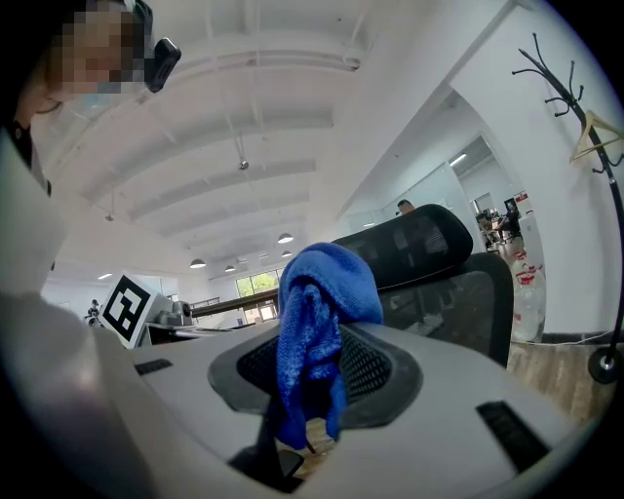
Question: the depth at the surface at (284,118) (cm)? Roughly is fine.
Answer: 209 centimetres

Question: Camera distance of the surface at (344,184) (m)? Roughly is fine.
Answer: 2.67 metres

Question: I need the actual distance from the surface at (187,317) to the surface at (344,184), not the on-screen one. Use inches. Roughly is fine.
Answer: 115 inches

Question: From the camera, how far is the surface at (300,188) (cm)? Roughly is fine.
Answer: 430 centimetres

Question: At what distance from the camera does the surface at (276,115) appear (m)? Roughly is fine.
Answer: 2.00 metres

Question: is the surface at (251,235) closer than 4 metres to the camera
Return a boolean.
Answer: false

